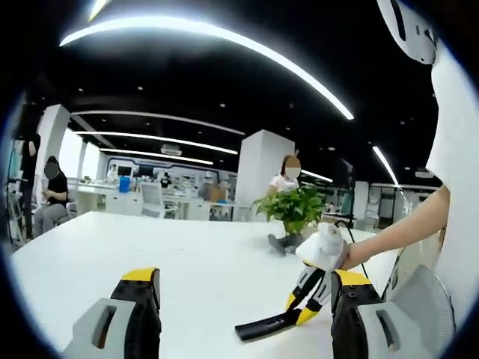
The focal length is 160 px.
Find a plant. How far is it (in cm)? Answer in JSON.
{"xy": [298, 207], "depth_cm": 69.5}
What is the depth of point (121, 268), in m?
0.304
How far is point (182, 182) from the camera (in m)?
4.813
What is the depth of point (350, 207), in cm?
153.4
